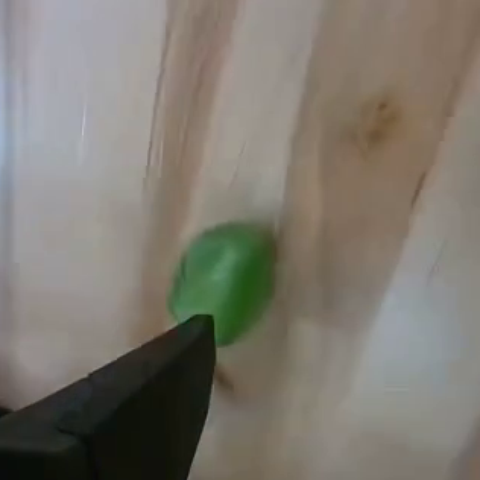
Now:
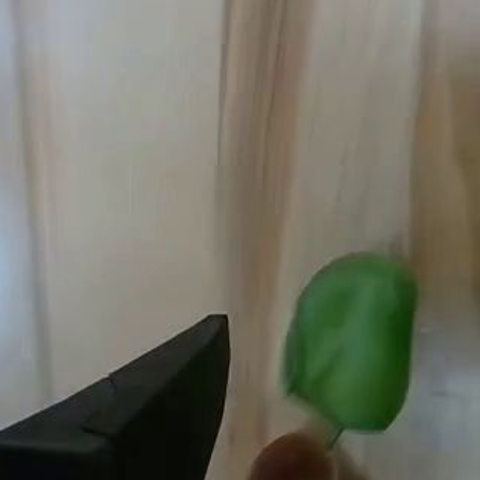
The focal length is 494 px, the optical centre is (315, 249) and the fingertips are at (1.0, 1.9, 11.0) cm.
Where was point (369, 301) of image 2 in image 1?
[231, 260]
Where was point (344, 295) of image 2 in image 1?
[215, 252]
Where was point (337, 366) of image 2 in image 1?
[203, 298]
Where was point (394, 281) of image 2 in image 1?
[251, 250]
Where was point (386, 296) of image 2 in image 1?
[243, 259]
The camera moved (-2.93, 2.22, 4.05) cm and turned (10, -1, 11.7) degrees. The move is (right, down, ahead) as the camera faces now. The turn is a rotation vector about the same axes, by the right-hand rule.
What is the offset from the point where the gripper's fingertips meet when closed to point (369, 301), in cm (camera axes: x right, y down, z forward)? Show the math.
In image 1: (231, 260)
Lens distortion: small
With the camera's turn undone = (231, 260) rotated by (-10, 1, -11.7) degrees = (251, 363)
Shift in x = 251 − 369 = -118 px
Pixels from centre = 251 − 315 = -64 px
Depth = (focal length × move right − pixels from centre × move ahead) ÷ shift = (494 × (-2.93) − (-64) × 4.05) ÷ (-118) = (-1447.42 − (-259.2)) ÷ (-118) = -1188.22 ÷ (-118) = 10.1 cm
Right of the camera = (x − centre x) × depth ÷ focal length = (369 − 315) × 10.1 ÷ 494 = 1.1 cm
Down from the camera = (y − centre y) × depth ÷ focal length = (301 − 249) × 10.1 ÷ 494 = 1.1 cm
Offset = (right, down, depth) − fingertips = (1.1, 1.1, 10.1) − (1.0, 1.9, 11.0) = (0.1, -0.8, -0.9) cm
Between the fingers? maybe
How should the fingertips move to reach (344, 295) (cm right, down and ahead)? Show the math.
In image 1: (215, 252)
Lens distortion: small
With the camera's turn undone = (215, 252) rotated by (-10, 1, -11.7) degrees = (234, 358)
Shift in x = 234 − 344 = -110 px
Pixels from centre = 234 − 315 = -81 px
Depth = (focal length × move right − pixels from centre × move ahead) ÷ shift = (494 × (-2.93) − (-81) × 4.05) ÷ (-110) = (-1447.42 − (-328.05)) ÷ (-110) = -1119.37 ÷ (-110) = 10.2 cm
Right of the camera = (x − centre x) × depth ÷ focal length = (344 − 315) × 10.2 ÷ 494 = 0.6 cm
Down from the camera = (y − centre y) × depth ÷ focal length = (295 − 249) × 10.2 ÷ 494 = 0.9 cm
Offset = (right, down, depth) − fingertips = (0.6, 0.9, 10.2) − (1.0, 1.9, 11.0) = (-0.4, -1.0, -0.8) cm
Between the fingers? maybe
